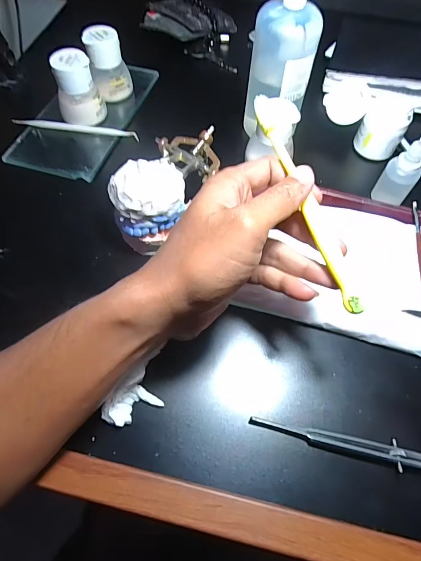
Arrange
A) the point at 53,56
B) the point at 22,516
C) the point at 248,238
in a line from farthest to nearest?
the point at 22,516
the point at 53,56
the point at 248,238

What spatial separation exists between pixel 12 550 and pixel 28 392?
82.0cm

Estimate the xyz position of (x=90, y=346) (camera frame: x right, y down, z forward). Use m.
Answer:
(-0.067, 0.037, 0.195)

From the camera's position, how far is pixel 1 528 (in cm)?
72.5

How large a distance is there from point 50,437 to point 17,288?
0.492ft

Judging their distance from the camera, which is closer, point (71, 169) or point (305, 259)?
point (305, 259)

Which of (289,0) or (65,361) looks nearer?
(65,361)

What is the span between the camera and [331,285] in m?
0.221

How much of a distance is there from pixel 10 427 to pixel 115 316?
8.2cm

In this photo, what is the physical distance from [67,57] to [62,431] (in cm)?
35.1

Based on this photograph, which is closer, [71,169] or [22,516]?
[71,169]

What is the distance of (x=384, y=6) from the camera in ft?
1.658

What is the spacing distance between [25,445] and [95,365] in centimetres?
6.0

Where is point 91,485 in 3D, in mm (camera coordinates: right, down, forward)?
(-77, 133, 229)

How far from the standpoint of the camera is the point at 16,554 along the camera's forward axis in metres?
0.753

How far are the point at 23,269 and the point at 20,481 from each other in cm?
17.8

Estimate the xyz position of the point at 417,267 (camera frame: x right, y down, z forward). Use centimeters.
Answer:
(18.4, -1.2, 31.3)

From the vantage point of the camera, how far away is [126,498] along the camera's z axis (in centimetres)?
22.7

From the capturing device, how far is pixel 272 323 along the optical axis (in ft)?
0.967

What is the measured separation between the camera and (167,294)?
194 millimetres

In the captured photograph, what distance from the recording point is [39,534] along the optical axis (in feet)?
2.615

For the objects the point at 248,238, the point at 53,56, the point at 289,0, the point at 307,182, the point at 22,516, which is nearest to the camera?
the point at 248,238

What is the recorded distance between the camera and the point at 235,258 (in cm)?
18.9
